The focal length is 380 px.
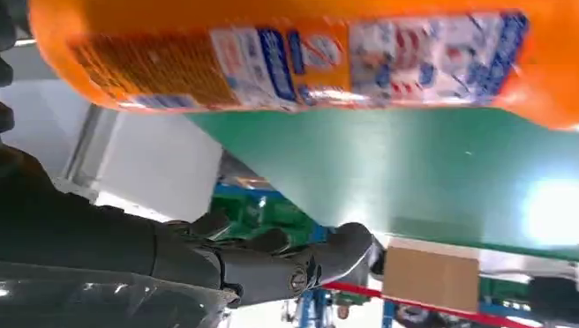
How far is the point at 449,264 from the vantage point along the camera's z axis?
3.034 feet

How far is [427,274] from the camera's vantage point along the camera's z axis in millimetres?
924

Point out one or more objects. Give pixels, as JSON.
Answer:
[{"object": "bottle", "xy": [340, 17]}]

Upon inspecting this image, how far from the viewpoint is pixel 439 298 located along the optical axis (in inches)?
35.60

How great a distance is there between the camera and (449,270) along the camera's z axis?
36.26 inches

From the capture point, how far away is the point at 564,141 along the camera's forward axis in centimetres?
27.5

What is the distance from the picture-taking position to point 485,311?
88.13 inches

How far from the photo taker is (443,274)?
91.9 cm

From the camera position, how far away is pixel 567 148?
0.285 meters
